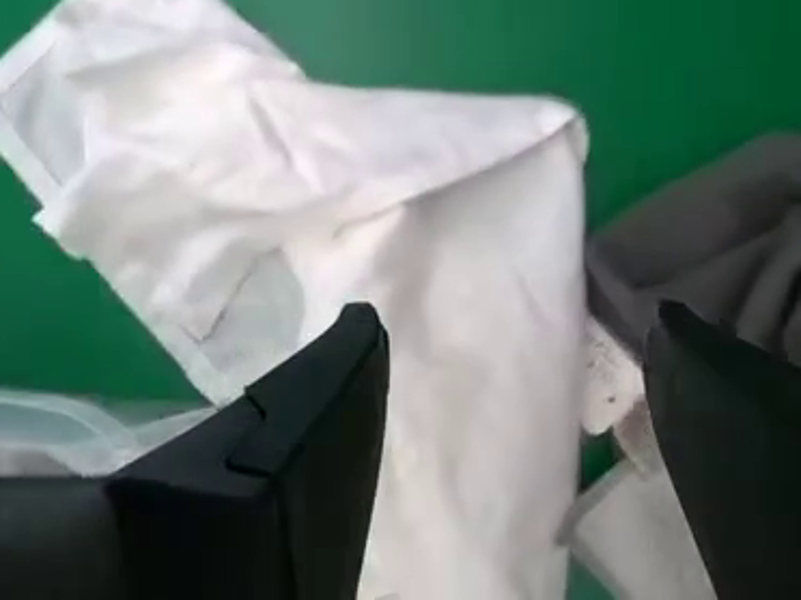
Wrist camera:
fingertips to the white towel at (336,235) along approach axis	19.2 centimetres
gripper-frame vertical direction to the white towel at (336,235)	Down
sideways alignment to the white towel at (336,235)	Left by 6.1 centimetres
